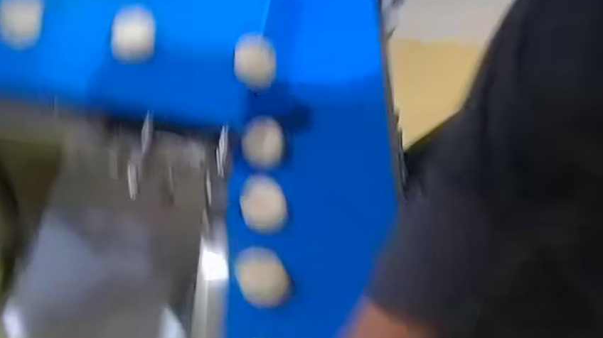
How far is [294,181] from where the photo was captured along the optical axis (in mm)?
659

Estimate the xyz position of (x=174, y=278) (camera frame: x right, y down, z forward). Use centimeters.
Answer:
(-29.4, 25.4, 120.5)

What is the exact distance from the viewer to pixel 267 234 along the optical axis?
24.39 inches

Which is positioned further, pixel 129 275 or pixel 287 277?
pixel 129 275

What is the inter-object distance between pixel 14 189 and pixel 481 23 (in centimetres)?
141.7

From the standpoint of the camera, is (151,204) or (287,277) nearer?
(287,277)

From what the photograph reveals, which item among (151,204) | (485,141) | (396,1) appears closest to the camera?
(485,141)

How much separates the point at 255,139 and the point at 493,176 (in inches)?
12.62

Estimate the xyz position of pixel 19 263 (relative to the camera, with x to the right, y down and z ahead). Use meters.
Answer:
(-0.613, 0.208, 1.080)

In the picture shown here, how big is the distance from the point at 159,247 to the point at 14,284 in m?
0.326

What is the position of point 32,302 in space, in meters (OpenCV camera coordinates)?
(-0.589, 0.296, 1.092)

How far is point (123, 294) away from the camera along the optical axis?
1.173 metres

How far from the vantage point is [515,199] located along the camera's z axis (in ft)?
1.289

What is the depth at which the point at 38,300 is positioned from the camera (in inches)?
43.26

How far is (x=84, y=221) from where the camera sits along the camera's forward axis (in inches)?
44.65

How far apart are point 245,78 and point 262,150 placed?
91 mm

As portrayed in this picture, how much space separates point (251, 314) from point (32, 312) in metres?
0.762

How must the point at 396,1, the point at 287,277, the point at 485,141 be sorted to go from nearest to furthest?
1. the point at 485,141
2. the point at 287,277
3. the point at 396,1

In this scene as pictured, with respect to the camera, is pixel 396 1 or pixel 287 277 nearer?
pixel 287 277

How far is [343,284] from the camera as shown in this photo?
0.617m

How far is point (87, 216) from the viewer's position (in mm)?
1135

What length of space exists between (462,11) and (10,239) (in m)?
1.465

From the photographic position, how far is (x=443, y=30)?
1792 millimetres
